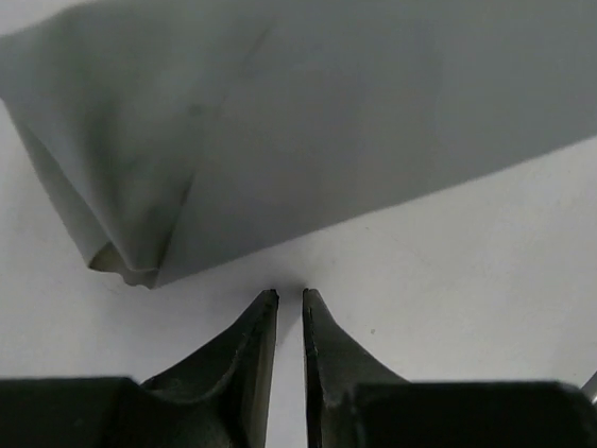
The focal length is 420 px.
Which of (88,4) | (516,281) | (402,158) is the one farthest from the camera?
(516,281)

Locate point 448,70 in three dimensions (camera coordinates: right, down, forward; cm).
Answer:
(4.6, -4.7, 12.6)

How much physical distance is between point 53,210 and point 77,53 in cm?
4.5

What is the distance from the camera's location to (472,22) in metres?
0.12

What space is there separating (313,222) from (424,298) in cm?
5.9

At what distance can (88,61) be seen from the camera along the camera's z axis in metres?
0.10

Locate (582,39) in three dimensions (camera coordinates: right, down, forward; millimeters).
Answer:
(92, -60, 130)

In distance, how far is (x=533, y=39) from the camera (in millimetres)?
127

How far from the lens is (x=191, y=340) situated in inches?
5.91

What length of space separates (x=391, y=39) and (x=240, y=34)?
0.04 metres

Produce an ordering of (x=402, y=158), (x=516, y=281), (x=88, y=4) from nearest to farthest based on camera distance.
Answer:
(x=88, y=4) → (x=402, y=158) → (x=516, y=281)

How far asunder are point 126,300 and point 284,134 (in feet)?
0.25

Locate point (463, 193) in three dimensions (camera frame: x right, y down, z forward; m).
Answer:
(0.059, -0.011, 0.146)

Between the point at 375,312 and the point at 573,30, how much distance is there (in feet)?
0.38

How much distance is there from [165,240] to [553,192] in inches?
5.57

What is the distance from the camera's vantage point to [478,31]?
12.2 cm

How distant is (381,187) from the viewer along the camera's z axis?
0.454 feet

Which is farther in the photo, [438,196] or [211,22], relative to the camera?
[438,196]

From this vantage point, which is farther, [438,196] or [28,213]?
[438,196]

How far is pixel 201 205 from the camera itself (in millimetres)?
130

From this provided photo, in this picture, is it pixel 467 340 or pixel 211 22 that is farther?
pixel 467 340

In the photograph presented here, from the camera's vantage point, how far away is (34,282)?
130 millimetres

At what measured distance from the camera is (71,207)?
0.390 feet
